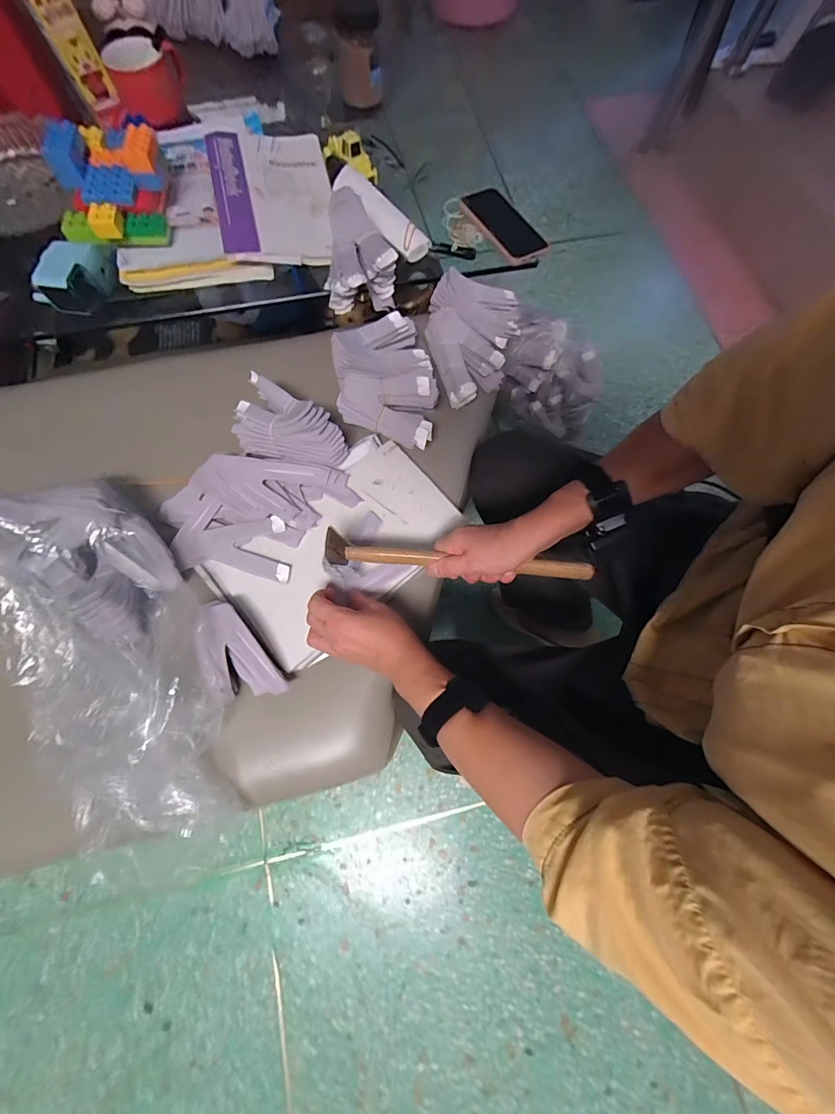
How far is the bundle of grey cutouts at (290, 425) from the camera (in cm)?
50.7
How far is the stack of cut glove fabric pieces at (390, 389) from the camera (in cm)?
53.8
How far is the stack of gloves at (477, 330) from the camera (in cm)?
58.3
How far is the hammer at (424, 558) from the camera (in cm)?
42.3
